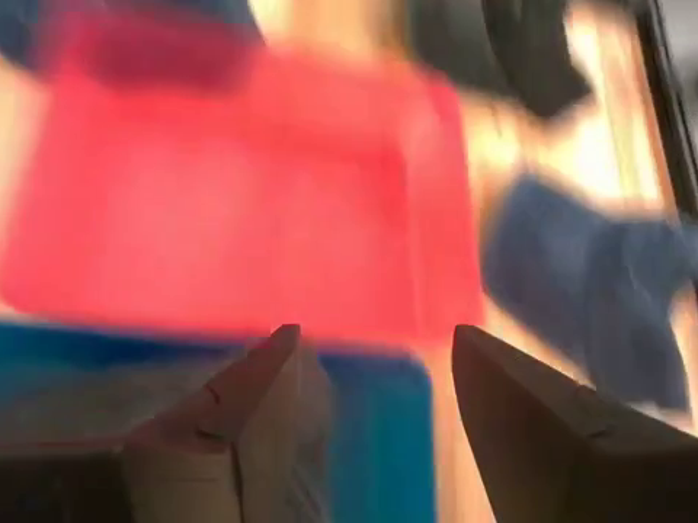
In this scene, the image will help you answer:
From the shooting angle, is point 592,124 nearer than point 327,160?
No

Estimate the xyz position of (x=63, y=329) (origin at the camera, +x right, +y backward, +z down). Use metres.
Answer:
(-0.129, -0.208, 0.030)

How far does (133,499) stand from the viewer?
0.113 feet

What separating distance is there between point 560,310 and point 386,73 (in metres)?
0.211

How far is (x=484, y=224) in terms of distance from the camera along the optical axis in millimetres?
384

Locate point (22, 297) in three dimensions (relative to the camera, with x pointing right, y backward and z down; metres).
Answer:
(-0.176, -0.248, 0.019)

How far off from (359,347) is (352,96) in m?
0.190

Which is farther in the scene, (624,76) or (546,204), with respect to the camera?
(624,76)

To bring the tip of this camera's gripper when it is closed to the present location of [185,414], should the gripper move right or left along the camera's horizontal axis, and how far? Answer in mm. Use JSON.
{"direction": "left", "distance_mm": 30}

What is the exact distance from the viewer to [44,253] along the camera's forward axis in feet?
0.879

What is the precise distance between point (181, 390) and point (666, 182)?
19.58 inches

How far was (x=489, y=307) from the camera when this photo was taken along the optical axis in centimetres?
36.1

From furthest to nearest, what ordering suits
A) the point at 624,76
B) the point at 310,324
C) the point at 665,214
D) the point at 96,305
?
1. the point at 624,76
2. the point at 665,214
3. the point at 310,324
4. the point at 96,305

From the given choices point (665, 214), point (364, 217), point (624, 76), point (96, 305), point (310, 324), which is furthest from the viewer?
point (624, 76)

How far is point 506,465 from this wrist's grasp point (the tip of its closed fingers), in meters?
0.038

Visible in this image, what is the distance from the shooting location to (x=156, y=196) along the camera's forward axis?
30.6 centimetres

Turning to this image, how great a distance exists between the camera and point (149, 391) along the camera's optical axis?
8.56 inches

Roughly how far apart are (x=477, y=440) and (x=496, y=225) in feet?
0.905

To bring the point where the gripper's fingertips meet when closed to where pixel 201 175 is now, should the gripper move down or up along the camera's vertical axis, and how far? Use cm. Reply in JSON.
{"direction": "up", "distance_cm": 7.8}

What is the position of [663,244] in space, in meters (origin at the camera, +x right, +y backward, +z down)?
(0.242, -0.366, -0.013)

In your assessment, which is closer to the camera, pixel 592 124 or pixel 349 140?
pixel 349 140

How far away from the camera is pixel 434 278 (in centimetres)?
32.2

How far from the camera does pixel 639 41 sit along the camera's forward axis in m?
0.554

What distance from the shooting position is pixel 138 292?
0.918 ft

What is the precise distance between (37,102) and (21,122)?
0.74 inches

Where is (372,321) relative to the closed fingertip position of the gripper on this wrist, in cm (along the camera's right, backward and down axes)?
(0.8, -21.4, 2.2)

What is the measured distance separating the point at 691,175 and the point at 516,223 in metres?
0.254
